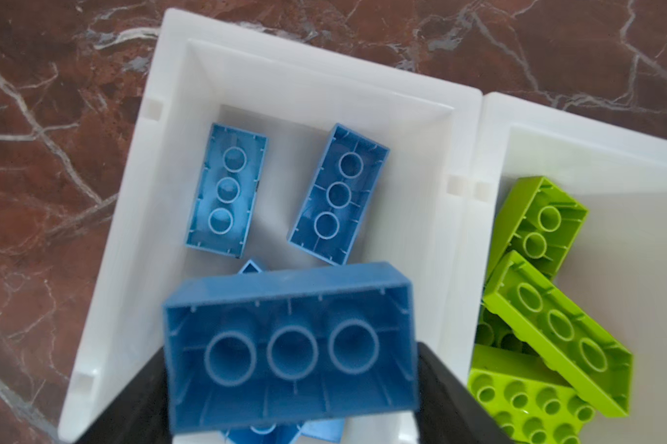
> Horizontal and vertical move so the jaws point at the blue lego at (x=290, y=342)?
right by 0.0 centimetres, up by 0.9 centimetres
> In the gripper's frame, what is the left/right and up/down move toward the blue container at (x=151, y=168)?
left by 4.8 centimetres, up by 3.9 centimetres
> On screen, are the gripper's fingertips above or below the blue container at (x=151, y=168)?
below
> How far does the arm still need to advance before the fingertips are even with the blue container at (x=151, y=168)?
about 4.3 centimetres
